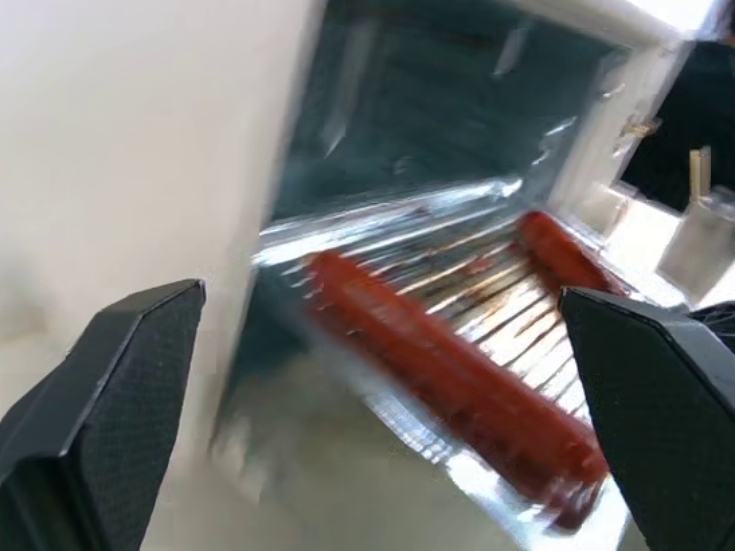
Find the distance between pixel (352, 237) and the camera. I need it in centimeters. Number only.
25.5
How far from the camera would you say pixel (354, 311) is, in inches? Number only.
6.6
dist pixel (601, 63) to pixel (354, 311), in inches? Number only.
10.1
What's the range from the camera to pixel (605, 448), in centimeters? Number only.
8.9
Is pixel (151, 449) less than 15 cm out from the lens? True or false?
True.
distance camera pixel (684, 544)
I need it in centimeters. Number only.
7.0
